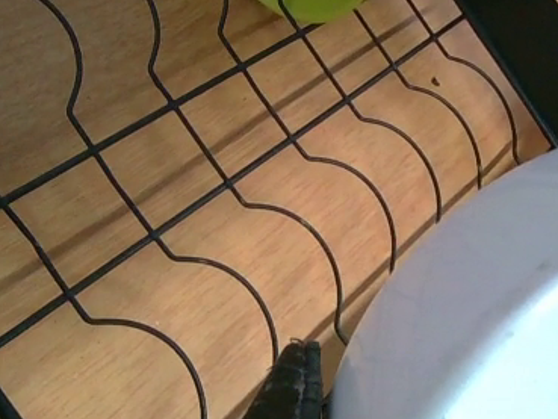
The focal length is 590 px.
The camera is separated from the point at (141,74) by 25.6 centimetres.
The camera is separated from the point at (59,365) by 22.1 centimetres.
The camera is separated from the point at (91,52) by 25.0 centimetres.
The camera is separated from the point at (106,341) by 22.9 centimetres.
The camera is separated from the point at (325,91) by 29.1 centimetres.
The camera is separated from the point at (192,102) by 26.3 centimetres.
